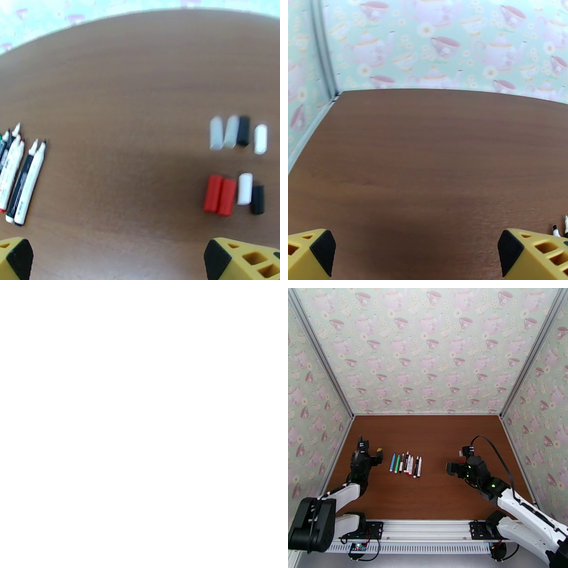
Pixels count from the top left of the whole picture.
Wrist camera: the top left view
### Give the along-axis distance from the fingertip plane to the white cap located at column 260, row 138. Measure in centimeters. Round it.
13 cm

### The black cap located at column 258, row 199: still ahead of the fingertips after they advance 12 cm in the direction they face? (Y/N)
N

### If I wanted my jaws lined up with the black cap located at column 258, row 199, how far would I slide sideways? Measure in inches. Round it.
6 in right

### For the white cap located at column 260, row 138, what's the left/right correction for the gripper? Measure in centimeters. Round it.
16 cm right

